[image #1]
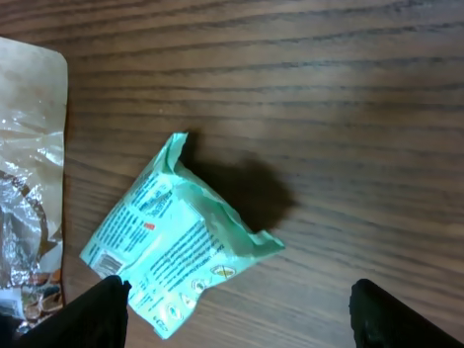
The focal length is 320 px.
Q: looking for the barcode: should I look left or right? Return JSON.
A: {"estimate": "left"}
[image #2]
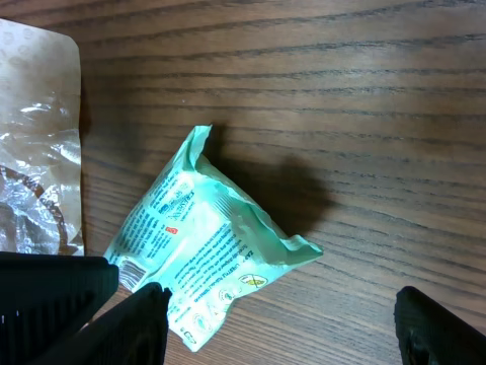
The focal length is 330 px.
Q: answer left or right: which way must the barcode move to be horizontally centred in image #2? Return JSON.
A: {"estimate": "right"}
